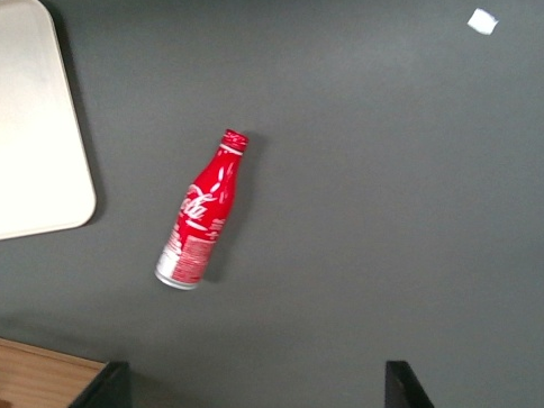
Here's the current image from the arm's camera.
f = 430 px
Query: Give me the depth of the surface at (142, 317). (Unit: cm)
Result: I'd say 54.8cm.
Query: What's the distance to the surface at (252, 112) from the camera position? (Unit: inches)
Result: Roughly 20.0in.
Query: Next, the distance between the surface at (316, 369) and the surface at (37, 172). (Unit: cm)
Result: They're about 42.2cm apart.
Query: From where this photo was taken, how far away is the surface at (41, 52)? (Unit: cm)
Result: That's 51.0cm.
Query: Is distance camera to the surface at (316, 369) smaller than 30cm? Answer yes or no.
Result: no
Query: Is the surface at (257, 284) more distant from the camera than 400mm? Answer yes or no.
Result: yes
